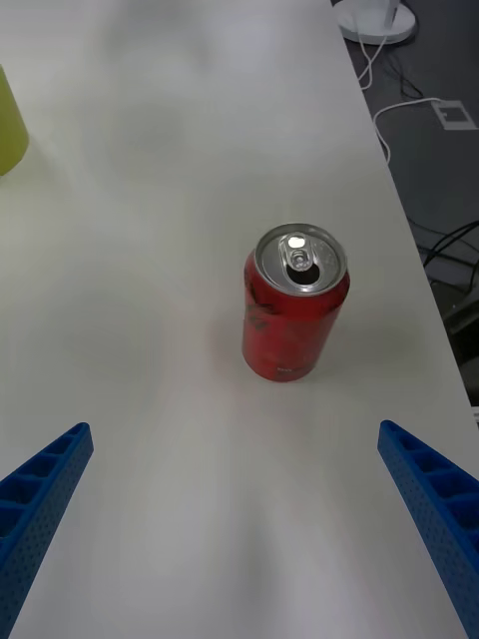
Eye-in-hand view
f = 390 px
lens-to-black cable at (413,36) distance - 2057 mm
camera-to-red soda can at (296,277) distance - 230 mm
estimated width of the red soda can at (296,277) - 59 mm
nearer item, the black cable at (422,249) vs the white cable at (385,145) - The black cable
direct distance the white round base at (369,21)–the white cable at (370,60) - 294 mm
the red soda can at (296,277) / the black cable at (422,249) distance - 1292 mm
